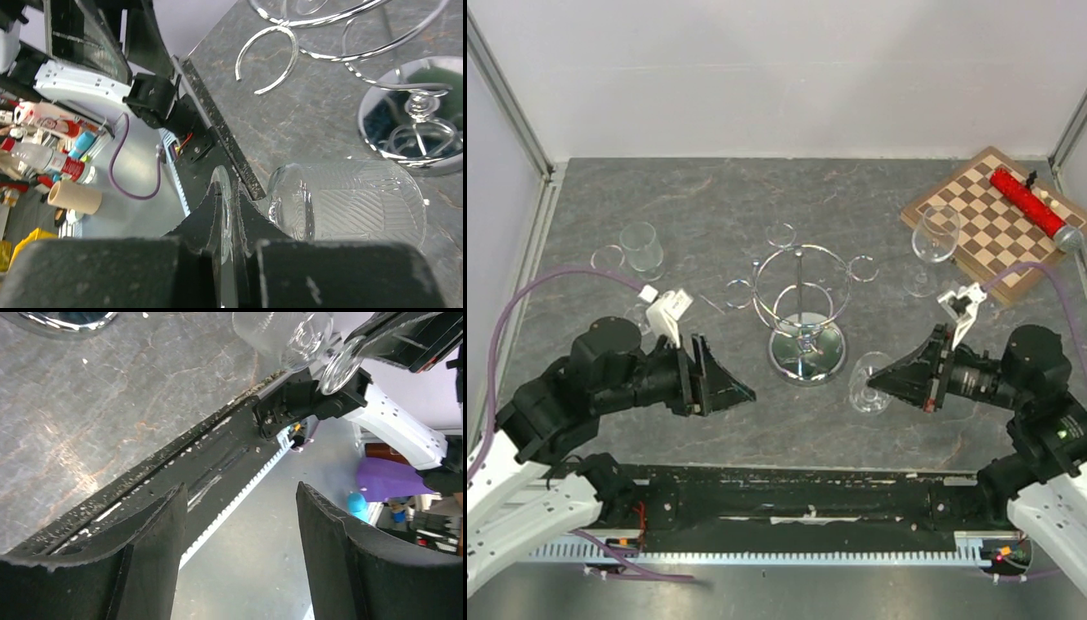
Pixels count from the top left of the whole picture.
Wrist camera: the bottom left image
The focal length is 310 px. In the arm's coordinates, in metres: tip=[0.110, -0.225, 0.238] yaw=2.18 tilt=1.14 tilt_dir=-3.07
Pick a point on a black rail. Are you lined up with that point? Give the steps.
Black rail: pixel (175, 465)
Spot straight below the gripper: (69, 472)
Gap right in the picture ~ 0.126 m
Gap up in the picture ~ 0.005 m
Picture right, in the arm's axes = (cos(yaw), sin(yaw)) = (cos(2.18), sin(2.18)) = (-0.572, 0.820)
Picture up, in the arm's axes = (-sin(yaw), cos(yaw)) = (-0.820, -0.572)
Move = gap right * picture right + gap up * picture up = 0.126 * (-0.572, 0.820) + 0.005 * (-0.820, -0.572) = (-0.076, 0.100) m
Target = tip + move = (0.110, -0.225) + (-0.076, 0.100) = (0.034, -0.125) m
Distance to move = sqrt((-0.076)**2 + 0.100**2) = 0.126 m
Lined up (within 0.02 m)? 0.126 >= 0.02, so no
